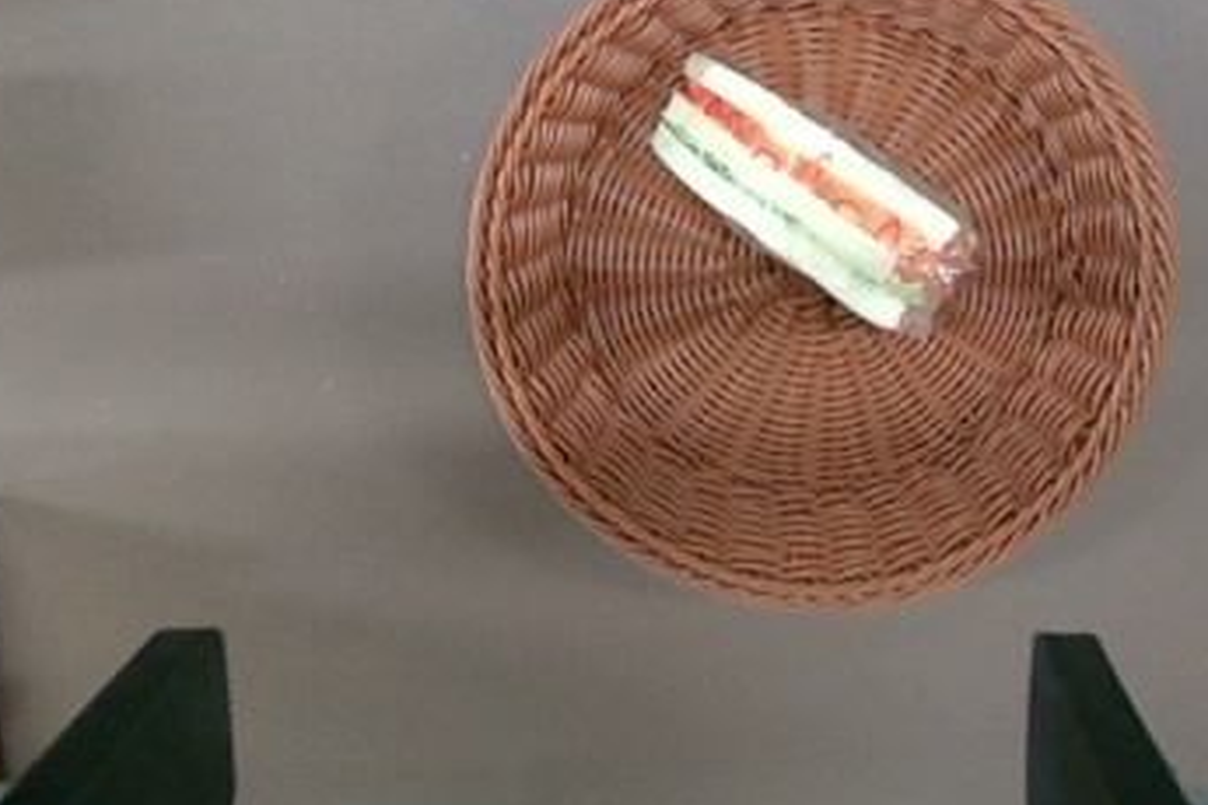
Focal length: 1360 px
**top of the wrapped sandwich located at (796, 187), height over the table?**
About 0.132 m

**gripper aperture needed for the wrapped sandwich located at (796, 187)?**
About 0.053 m

